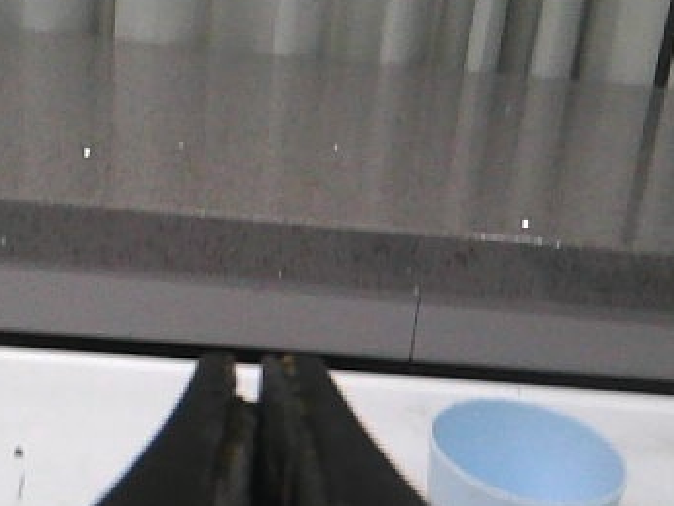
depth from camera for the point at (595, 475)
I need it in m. That's 0.397 meters.
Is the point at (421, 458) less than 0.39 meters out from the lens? No.
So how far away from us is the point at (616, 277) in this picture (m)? About 0.599 meters from the camera.
